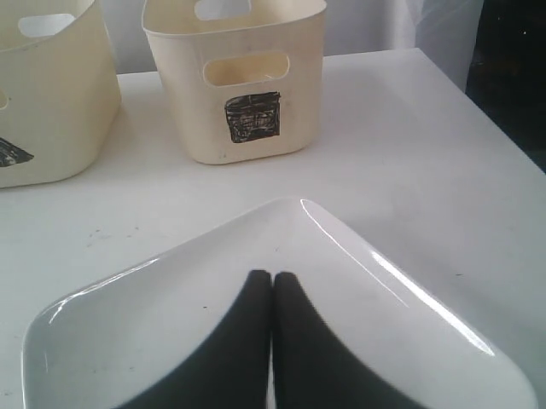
Q1. Where is the large white plate at pixel (171, 316) left-right relative to the gripper fingers, and how far?
A: 7.2cm to the right B: 7.2cm to the left
A1. B

Q2. In the tool frame, what is the left/right and up/down move toward the triangle bin at pixel (43, 95)?
A: 21.8cm to the left; 1.4cm up B: 21.8cm to the right; 1.4cm up
A2. A

Q3. From the gripper's perspective, how far above or below its aim is the large white plate at pixel (171, 316)?
A: 12.8cm down B: 12.8cm up
A3. A

Q4. How far must the end effector move forward until its tips are level with the large white plate at pixel (171, 316)?
A: 8.3cm B: 16.2cm
A4. B

